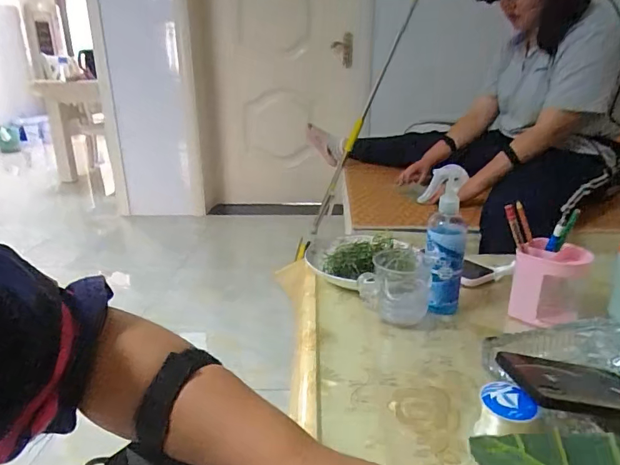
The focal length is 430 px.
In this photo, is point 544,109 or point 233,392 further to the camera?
point 544,109

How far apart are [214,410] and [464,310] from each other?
459 millimetres

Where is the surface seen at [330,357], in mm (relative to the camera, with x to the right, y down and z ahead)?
(25, 153, 525)

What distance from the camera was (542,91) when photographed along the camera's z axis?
132.0cm

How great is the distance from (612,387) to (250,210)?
2.604 m

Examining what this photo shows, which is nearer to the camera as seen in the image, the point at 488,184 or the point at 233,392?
the point at 233,392

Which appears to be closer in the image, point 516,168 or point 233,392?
point 233,392

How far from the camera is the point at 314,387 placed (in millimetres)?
496

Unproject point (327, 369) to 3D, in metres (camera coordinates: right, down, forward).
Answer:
(0.020, 0.161, 0.505)

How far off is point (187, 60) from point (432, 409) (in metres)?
2.605

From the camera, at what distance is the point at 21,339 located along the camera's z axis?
0.862ft

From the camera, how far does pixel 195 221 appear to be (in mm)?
2471

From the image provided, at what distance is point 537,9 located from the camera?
120.9 centimetres

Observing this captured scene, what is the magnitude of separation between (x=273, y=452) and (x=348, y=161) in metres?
1.586

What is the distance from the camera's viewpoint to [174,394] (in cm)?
28.9

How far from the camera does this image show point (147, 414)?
0.972 feet

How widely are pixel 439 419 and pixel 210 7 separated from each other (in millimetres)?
2499

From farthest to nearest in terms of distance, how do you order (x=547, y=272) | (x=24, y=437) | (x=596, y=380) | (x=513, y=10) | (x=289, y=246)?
(x=289, y=246)
(x=513, y=10)
(x=547, y=272)
(x=596, y=380)
(x=24, y=437)

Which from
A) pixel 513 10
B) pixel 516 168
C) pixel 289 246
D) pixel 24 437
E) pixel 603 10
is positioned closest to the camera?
pixel 24 437

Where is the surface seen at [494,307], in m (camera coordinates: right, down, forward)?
(0.276, 0.112, 0.646)

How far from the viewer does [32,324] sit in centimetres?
26.5

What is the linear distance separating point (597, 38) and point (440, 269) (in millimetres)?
902

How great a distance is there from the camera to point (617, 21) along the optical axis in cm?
104.0
